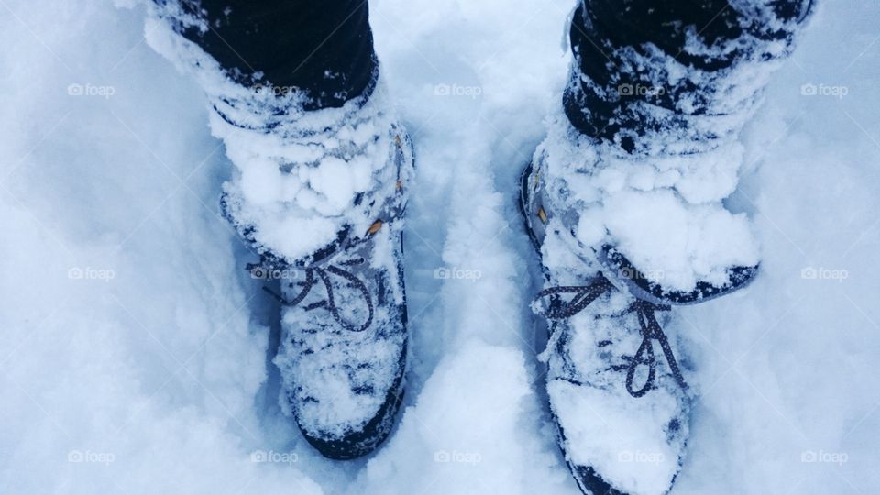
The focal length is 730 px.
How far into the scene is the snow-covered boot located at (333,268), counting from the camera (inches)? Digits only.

22.1

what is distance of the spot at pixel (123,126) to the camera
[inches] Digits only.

21.8

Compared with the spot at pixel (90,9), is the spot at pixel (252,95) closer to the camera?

Yep

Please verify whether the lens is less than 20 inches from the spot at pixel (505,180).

Nope

